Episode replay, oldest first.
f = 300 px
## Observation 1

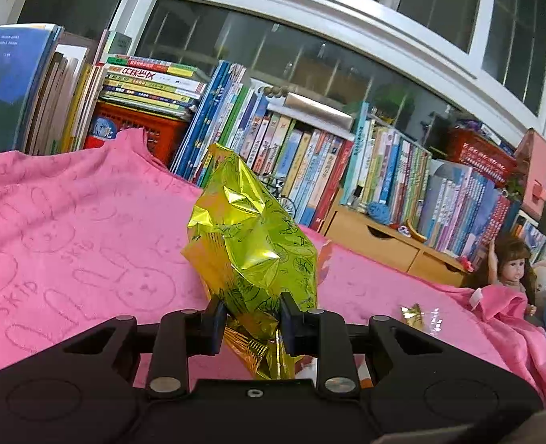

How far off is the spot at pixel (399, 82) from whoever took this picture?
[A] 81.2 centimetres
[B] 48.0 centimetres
A
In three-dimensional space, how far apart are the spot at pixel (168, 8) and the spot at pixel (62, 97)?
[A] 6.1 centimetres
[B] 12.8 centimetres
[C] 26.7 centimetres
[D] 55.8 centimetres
D
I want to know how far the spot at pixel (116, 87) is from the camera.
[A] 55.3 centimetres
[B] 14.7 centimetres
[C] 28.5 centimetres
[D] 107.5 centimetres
A
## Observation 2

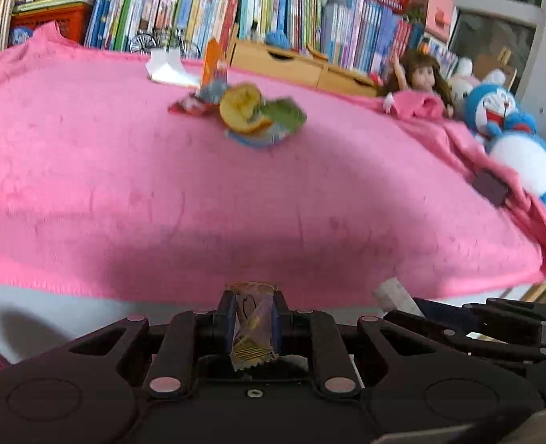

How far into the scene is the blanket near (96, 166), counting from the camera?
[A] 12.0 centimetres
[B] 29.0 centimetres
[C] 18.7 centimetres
C
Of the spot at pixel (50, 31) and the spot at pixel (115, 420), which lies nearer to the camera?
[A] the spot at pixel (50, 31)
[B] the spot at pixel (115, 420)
B
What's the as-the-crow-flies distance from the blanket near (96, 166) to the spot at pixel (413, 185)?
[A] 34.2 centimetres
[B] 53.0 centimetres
A
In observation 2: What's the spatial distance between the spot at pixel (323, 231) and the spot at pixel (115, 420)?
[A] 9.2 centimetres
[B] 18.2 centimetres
B
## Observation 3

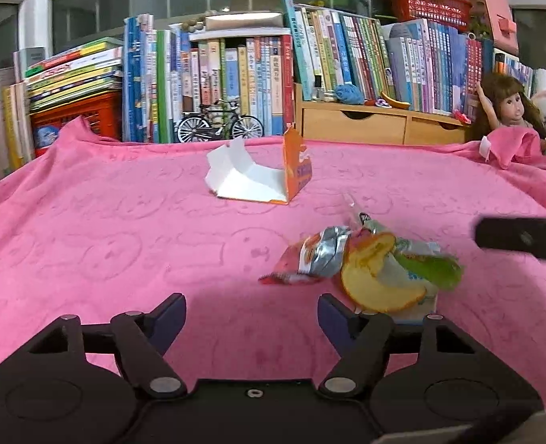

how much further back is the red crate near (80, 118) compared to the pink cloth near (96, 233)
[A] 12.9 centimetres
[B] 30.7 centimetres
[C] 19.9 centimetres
C
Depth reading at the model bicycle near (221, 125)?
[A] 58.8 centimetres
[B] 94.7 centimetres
A
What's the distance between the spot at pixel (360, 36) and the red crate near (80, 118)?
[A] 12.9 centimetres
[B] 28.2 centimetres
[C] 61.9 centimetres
C
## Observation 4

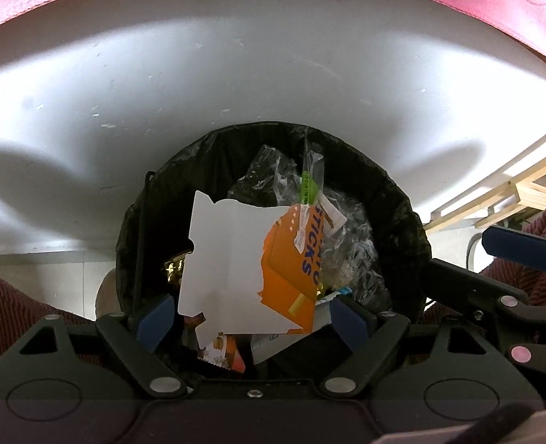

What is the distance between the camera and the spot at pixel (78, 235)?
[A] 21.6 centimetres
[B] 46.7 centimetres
B
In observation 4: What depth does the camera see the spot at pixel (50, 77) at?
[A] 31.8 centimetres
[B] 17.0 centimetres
B
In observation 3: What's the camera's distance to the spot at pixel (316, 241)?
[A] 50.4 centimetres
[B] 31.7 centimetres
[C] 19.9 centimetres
C
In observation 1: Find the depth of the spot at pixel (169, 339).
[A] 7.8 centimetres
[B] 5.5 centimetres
A
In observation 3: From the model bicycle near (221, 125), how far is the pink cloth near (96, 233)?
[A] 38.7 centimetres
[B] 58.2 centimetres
A
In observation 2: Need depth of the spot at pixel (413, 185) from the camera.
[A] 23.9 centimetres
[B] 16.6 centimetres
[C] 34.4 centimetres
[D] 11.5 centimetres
C
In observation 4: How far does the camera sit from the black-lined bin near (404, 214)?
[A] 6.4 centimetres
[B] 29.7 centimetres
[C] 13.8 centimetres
B
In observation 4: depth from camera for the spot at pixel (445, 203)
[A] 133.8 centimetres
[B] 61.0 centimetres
B
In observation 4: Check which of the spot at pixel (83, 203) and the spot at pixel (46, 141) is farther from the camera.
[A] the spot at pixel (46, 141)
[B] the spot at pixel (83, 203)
B
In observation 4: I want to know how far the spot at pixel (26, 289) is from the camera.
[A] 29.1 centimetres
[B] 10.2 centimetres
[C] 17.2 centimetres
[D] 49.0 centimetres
D
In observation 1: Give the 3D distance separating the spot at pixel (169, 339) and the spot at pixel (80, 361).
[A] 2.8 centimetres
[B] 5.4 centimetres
A
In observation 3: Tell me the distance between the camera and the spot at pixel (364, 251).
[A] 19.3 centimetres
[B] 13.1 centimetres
A
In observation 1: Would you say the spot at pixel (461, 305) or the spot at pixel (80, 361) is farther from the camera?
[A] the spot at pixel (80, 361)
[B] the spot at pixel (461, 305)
B
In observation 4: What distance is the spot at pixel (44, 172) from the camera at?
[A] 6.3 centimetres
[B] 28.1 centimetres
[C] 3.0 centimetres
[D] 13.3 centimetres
B
